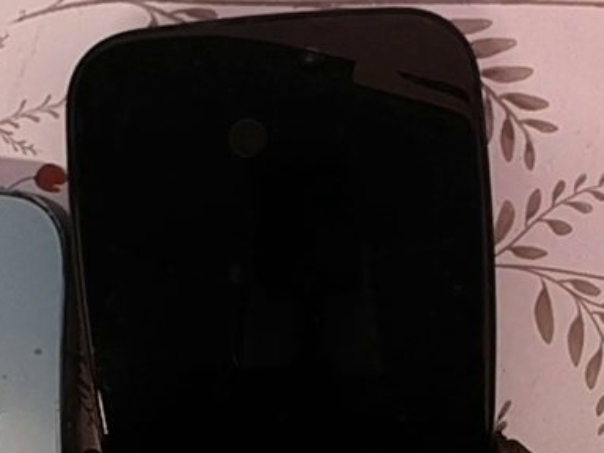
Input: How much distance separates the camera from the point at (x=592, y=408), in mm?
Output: 96 millimetres or so.
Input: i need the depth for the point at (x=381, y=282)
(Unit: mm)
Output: That's 86 millimetres.
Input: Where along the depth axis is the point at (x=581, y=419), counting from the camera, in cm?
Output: The depth is 9.6 centimetres.
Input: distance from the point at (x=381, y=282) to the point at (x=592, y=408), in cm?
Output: The distance is about 5.6 centimetres.
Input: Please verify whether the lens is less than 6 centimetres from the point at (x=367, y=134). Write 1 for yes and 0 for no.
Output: 0
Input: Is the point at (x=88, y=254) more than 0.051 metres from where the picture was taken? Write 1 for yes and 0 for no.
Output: 1
